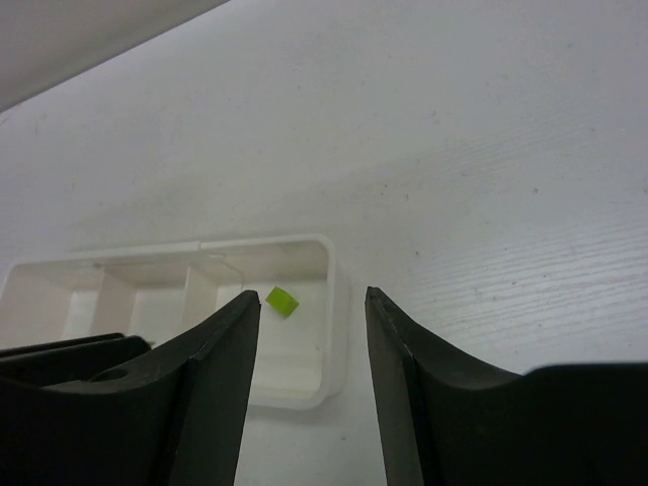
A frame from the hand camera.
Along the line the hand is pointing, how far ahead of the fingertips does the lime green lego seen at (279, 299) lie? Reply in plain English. In the pointing direction, the distance still to close between the jaws and the lime green lego seen at (279, 299) is 0.072 m.
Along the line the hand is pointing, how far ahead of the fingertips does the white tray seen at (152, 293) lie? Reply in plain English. In the pointing direction, the distance still to close between the jaws and the white tray seen at (152, 293) is 0.109 m.
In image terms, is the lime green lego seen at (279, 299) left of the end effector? yes
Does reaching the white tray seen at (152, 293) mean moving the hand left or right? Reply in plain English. For alignment with the white tray seen at (152, 293), the direction of travel is left.
